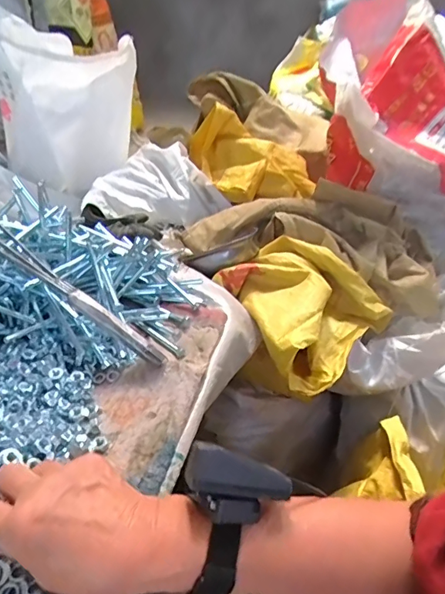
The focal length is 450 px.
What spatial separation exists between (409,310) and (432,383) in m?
0.118

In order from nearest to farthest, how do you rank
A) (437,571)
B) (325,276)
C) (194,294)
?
1. (437,571)
2. (194,294)
3. (325,276)

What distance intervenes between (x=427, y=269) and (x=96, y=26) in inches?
86.29

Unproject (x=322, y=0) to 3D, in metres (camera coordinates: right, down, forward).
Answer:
(0.489, -1.449, 2.208)

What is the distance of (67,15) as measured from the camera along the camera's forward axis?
204.6 centimetres

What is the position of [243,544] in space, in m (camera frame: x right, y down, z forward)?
(0.014, 0.165, 0.299)

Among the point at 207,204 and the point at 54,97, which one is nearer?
the point at 207,204

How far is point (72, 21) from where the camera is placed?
2063 millimetres

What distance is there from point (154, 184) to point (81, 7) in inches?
63.85

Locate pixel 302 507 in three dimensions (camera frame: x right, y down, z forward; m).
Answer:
(0.059, 0.155, 0.329)

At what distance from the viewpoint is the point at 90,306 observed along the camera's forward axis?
0.463 meters

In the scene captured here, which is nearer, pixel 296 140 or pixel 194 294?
pixel 194 294

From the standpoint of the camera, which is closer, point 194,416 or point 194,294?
point 194,416

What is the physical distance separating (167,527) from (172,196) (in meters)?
0.683

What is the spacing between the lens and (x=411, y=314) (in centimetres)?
71.2

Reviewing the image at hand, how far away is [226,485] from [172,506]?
0.150 ft

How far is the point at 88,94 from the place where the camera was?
3.536 ft

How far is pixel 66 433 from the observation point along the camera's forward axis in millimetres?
405

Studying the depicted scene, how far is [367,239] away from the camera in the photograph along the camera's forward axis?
28.86 inches

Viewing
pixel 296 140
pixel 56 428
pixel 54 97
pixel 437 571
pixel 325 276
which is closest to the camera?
pixel 437 571

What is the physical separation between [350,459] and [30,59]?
107.8 centimetres

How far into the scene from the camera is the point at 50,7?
2045 mm

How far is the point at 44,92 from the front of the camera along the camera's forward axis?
1069 mm
